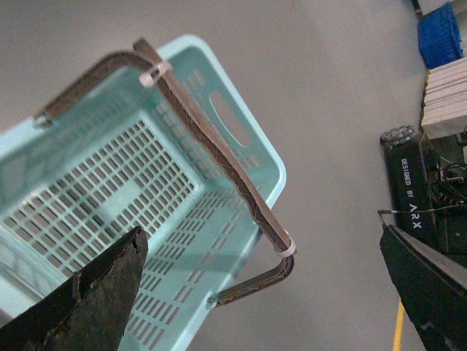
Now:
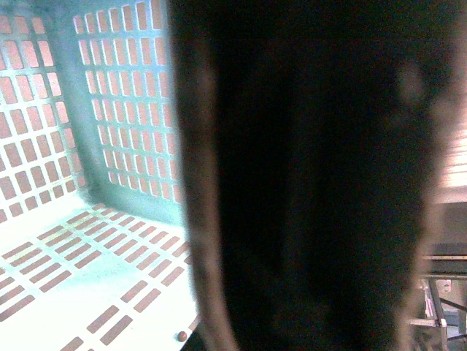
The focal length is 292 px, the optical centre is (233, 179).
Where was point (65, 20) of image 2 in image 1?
out of view
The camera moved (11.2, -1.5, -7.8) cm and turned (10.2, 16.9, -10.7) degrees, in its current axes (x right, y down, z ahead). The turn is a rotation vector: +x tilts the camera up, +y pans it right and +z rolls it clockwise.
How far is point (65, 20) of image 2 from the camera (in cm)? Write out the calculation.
Match in image 1: out of view, so can't triangulate
Estimated depth ≈ 25.3 cm
